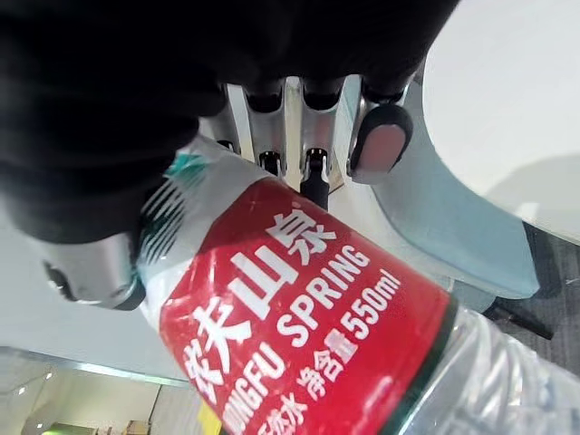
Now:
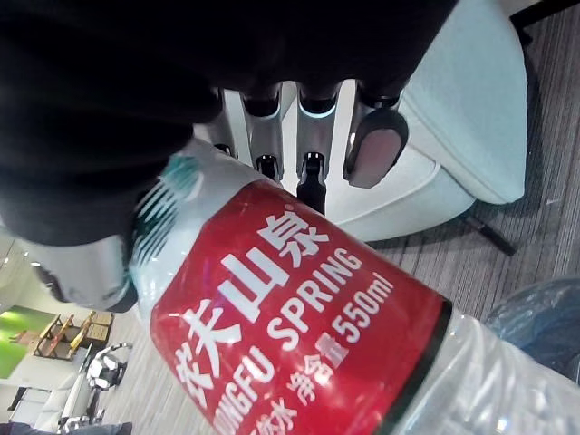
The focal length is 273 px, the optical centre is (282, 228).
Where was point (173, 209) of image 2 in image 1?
moved
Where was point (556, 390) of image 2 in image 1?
on the gripper
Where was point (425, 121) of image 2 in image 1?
[434, 254]
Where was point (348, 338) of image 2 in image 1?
moved
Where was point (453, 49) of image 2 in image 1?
[441, 182]
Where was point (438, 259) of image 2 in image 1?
hidden
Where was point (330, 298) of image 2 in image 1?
moved
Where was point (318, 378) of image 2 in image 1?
moved
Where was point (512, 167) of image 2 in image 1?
[521, 269]
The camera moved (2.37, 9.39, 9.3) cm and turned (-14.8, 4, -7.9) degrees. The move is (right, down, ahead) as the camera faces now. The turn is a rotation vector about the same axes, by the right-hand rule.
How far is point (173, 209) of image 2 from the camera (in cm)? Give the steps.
In image 1: it moved, so can't triangulate
Depth by eye ≈ 8.3 cm
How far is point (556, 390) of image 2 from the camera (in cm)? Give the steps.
In image 1: it moves with the camera, so can't triangulate
Depth by eye ≈ 6.3 cm
